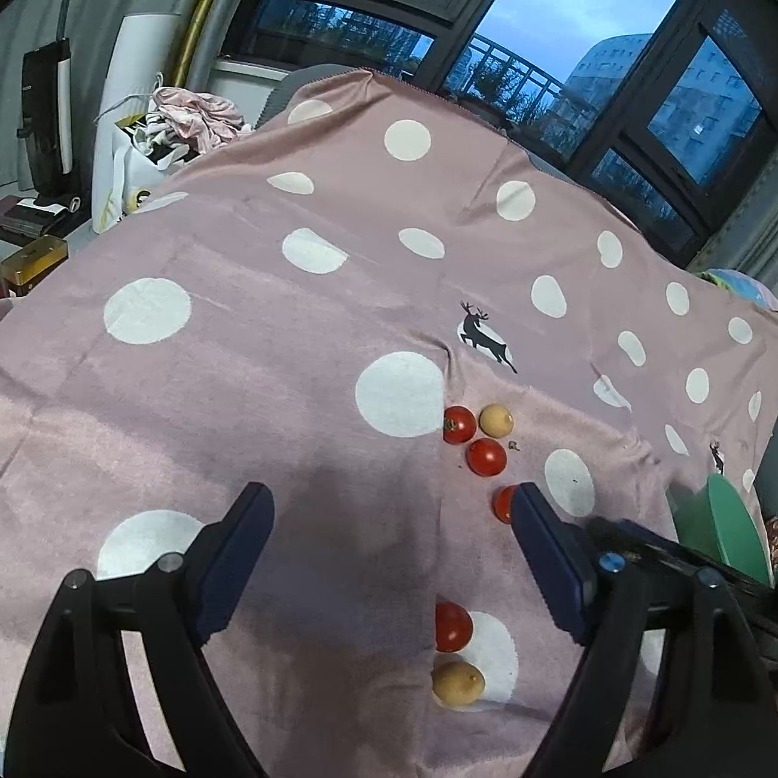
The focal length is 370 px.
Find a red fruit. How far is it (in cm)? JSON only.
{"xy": [457, 419], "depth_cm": 25.7}
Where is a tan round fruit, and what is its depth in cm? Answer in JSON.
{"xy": [457, 681], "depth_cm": 13.5}
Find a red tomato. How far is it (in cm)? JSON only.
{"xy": [454, 625], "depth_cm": 15.6}
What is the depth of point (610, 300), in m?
0.53
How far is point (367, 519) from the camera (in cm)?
18.7
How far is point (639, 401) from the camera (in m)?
0.47
